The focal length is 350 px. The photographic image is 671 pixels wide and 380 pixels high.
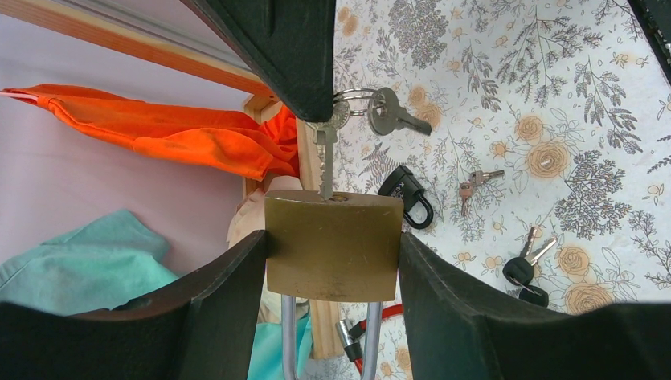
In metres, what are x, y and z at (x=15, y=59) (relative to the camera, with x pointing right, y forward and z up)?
(-0.581, 0.630, 0.236)

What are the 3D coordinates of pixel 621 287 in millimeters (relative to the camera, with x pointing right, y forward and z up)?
(255, 301, -87)

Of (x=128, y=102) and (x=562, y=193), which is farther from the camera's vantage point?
(x=128, y=102)

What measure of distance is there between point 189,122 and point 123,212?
0.707ft

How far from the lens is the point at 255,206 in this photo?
0.637 metres

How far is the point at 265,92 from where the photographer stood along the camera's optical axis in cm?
76.7

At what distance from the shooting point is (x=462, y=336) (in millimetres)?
70

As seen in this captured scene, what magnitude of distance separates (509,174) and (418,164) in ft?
0.426

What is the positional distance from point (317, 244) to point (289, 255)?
1.3cm

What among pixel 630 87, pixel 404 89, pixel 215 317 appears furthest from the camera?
pixel 404 89

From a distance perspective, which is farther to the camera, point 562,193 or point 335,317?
point 335,317

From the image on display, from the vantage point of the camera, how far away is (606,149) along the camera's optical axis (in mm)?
324

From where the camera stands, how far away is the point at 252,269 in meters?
0.118

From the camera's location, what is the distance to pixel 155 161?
72.1cm

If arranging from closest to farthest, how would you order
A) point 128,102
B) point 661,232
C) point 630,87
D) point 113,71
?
point 661,232, point 630,87, point 128,102, point 113,71

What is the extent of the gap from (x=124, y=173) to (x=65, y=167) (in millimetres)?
92

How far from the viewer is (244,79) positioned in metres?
0.722

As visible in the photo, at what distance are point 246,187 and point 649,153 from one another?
678 millimetres

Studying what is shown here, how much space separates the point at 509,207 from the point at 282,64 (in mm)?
344

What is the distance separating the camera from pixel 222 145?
44.0cm

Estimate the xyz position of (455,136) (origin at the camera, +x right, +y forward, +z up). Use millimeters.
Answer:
(156, 450, 69)

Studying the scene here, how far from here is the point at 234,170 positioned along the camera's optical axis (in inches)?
15.71

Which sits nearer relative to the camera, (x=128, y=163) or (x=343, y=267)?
(x=343, y=267)
